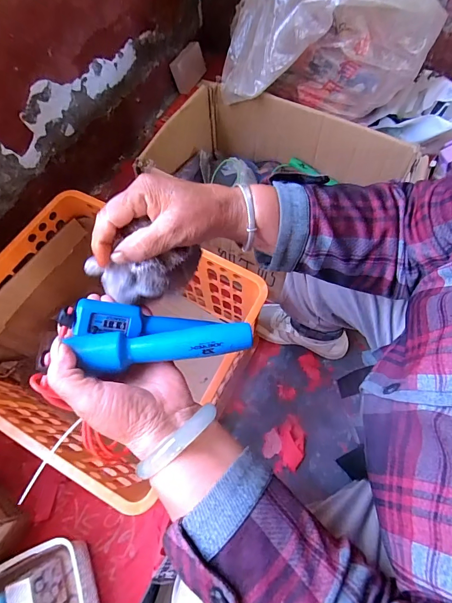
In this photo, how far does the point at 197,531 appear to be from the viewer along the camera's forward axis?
0.24 metres

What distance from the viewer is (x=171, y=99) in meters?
1.24

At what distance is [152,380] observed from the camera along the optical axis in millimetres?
298

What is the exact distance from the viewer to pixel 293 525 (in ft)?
0.84

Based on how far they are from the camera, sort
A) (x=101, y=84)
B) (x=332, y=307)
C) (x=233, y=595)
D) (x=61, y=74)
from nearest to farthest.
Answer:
(x=233, y=595)
(x=332, y=307)
(x=61, y=74)
(x=101, y=84)

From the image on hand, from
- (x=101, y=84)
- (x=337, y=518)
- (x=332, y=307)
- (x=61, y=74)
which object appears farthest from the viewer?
(x=101, y=84)

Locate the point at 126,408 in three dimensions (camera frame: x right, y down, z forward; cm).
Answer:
(-7.2, 7.7, 26.2)

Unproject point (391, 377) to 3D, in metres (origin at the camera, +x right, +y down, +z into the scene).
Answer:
(0.159, 0.071, 0.327)

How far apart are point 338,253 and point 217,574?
0.27m

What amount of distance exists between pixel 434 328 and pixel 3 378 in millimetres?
814

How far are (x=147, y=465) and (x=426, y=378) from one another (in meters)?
0.22

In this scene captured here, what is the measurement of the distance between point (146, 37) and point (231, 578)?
1300mm

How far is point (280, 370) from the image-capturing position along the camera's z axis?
2.702 feet

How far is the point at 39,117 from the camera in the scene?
80.9 cm

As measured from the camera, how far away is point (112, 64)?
0.94 m

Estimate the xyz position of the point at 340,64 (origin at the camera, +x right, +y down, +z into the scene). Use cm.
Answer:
(27.0, -56.1, 76.1)

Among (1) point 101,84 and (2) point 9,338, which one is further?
(1) point 101,84

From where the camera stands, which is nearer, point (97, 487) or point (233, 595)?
point (233, 595)

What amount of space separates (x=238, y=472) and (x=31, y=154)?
88.7 centimetres

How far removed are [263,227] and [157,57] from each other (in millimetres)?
1121

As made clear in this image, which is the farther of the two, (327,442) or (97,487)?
(327,442)

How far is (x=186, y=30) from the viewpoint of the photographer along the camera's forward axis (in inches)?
46.30

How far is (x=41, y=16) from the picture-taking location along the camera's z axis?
2.366 ft
